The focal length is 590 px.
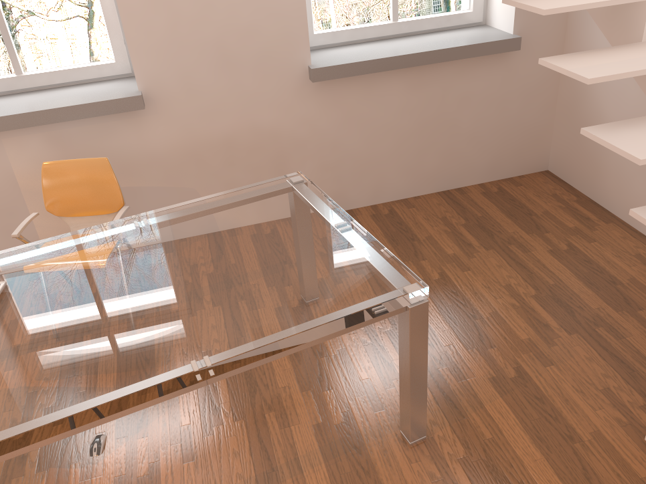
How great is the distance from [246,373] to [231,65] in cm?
173

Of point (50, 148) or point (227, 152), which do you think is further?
point (227, 152)

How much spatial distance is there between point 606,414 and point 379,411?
0.91 metres

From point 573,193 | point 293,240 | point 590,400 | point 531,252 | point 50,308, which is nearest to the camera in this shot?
point 50,308

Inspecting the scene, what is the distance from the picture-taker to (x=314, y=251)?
2.21 metres

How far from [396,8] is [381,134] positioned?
0.81 meters

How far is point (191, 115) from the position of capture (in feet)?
11.3

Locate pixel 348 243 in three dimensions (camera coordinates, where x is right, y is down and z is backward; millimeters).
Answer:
(96, 6, -2236)

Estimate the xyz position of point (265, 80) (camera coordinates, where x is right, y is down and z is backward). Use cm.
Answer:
(-33, -94, -345)

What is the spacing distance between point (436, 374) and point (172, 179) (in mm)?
1964

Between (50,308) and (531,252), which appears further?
(531,252)

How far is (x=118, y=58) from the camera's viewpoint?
137 inches

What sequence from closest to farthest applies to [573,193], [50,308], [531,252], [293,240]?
1. [50,308]
2. [293,240]
3. [531,252]
4. [573,193]

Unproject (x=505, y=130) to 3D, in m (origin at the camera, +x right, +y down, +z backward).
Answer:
(1.24, -0.76, -4.04)

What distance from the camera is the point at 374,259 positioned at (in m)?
2.13

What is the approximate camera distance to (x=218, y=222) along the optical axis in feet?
8.05

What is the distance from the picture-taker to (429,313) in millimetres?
3018

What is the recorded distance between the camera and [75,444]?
2473mm

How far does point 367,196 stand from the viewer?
401cm

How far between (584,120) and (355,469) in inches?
107

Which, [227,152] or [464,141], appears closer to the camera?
[227,152]

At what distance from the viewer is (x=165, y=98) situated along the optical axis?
3.35 metres

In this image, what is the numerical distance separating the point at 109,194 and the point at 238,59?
3.47ft
